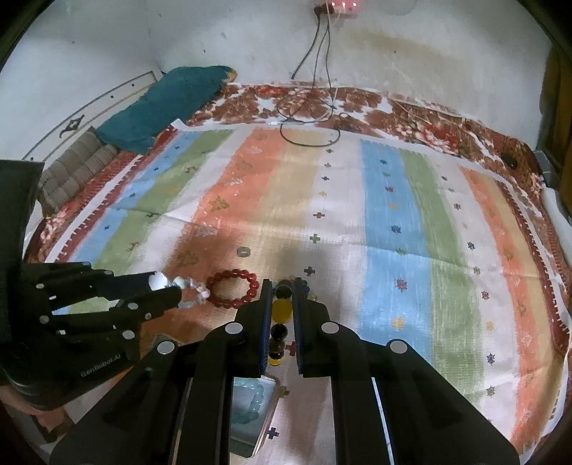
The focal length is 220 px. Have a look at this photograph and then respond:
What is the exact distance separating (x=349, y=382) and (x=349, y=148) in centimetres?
56.6

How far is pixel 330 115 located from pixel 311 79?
28.3 centimetres

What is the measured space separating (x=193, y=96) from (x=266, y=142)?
47.6 cm

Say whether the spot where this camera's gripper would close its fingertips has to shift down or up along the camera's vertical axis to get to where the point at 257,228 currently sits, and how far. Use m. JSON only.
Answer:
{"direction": "up", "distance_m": 0.046}

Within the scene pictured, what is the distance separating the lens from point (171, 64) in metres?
0.79

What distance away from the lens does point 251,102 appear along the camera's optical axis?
73.9 cm

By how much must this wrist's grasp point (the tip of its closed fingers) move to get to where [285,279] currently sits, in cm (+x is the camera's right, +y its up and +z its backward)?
(-0.2, -2.7, -17.6)

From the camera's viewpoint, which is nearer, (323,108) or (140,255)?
(140,255)

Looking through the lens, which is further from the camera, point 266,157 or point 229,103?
point 229,103

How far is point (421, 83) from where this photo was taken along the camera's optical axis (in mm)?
619

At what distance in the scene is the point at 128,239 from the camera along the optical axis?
1.174 feet

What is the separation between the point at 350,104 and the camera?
69.1cm

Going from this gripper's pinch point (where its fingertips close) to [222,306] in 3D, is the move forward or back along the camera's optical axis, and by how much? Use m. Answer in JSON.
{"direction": "forward", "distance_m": 0.151}

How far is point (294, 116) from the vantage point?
2.154 ft

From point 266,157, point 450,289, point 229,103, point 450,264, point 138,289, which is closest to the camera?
point 138,289

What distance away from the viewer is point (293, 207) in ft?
1.30

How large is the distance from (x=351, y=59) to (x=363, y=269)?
0.85 metres

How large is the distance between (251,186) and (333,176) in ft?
0.57

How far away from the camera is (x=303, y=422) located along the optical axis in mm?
179

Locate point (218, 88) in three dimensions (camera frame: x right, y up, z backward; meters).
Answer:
(-0.301, 0.655, -0.801)

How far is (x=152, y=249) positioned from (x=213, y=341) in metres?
0.34

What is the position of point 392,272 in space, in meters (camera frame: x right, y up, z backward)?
(0.159, -0.057, -0.297)

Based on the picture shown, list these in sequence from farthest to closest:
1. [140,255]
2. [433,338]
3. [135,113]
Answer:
1. [135,113]
2. [140,255]
3. [433,338]

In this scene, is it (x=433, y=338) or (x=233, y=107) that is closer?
(x=433, y=338)

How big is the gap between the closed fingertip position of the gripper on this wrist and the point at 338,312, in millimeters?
169

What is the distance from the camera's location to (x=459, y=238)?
1.108 feet

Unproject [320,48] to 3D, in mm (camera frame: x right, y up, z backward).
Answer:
(141, 756, -651)
